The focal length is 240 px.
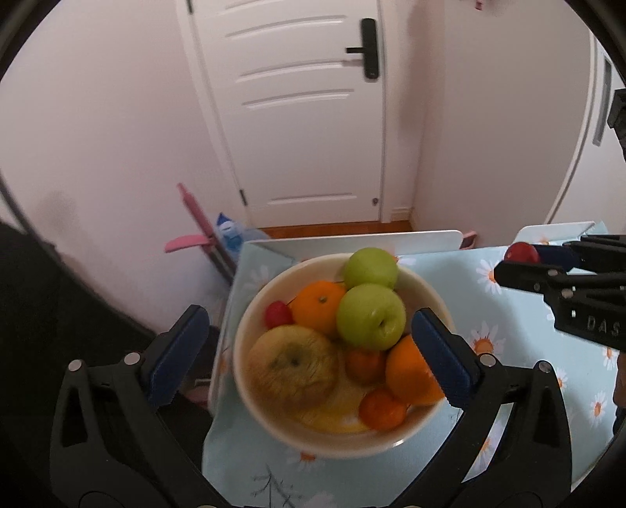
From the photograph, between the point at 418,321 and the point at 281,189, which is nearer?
the point at 418,321

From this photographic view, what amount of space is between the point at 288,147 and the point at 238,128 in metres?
0.254

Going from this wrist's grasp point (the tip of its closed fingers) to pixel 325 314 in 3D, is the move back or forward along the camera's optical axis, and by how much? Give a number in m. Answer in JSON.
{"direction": "forward", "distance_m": 0.065}

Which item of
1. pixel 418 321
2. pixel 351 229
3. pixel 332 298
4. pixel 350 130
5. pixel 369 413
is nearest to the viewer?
pixel 418 321

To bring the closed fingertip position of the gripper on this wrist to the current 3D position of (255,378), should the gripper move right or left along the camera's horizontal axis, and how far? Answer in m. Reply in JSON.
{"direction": "left", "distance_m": 0.039}

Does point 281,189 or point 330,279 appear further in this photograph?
point 281,189

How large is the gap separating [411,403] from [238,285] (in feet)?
0.622

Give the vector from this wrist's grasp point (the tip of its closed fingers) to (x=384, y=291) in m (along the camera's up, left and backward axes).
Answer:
(-0.003, -0.054, -0.038)

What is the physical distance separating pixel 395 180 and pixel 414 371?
1177 mm

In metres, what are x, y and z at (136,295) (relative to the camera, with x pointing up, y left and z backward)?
(-0.162, 0.502, -0.544)

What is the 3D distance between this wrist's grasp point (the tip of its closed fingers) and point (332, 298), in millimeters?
77

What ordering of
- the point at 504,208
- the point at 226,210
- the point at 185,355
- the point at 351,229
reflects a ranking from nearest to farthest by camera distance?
the point at 185,355
the point at 504,208
the point at 226,210
the point at 351,229

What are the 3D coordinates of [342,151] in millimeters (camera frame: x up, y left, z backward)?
(414, -147, -1082)

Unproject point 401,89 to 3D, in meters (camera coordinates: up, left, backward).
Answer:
(0.636, -0.383, -0.828)

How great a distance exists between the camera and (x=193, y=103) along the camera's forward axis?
83.0 cm

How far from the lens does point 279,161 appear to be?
44.57 inches

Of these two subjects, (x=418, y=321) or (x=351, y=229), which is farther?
(x=351, y=229)

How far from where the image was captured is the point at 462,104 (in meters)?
0.574

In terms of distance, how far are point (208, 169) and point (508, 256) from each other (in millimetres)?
1131

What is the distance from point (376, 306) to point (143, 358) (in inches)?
5.62

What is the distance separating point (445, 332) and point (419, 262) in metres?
0.202

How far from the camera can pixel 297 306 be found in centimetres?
20.6

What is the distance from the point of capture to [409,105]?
0.878m

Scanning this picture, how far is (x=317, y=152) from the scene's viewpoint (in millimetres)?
1093

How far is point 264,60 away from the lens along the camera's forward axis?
0.770 metres

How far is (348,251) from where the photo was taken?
0.278m

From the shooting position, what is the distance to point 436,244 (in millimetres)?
267
